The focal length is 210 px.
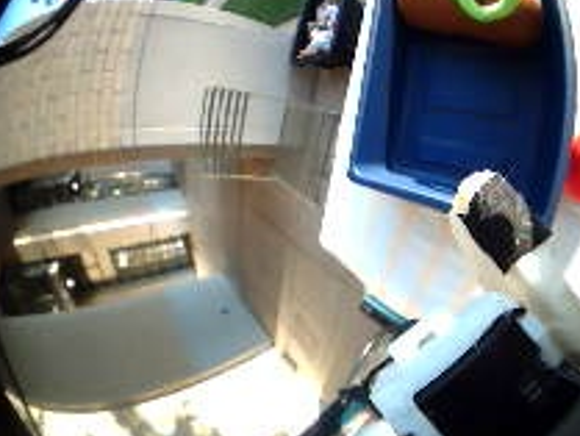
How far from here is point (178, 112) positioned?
1.055 m

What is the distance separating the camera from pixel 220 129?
3.789 feet

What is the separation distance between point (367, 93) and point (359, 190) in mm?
186

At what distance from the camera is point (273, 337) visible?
303.7 centimetres

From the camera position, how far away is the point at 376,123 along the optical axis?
0.257 meters

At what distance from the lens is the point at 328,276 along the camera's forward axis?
1.737 metres

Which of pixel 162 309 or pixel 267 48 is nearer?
pixel 267 48

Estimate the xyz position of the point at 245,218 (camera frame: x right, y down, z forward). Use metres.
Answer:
(-0.616, 0.005, 2.951)

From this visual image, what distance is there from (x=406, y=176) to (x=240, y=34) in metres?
1.381

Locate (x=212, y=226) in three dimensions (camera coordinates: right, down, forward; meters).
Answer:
(-1.514, 0.175, 4.103)

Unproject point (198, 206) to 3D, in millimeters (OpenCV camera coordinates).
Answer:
(-1917, -203, 4343)

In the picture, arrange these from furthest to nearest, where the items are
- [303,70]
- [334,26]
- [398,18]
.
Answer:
[303,70], [334,26], [398,18]

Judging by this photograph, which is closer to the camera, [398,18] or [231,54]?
[398,18]

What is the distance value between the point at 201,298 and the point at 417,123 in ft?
13.997

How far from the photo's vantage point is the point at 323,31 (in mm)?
980

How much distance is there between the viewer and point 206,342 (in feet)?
9.976

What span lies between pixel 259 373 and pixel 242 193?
8.513 feet

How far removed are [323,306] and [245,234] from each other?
1587 millimetres

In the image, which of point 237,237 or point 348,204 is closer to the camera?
point 348,204

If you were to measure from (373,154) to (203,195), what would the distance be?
436.6 cm

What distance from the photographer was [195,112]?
3.631 feet

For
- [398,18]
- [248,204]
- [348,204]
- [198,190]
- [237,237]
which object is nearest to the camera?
[398,18]

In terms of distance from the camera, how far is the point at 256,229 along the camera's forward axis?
2.716 meters
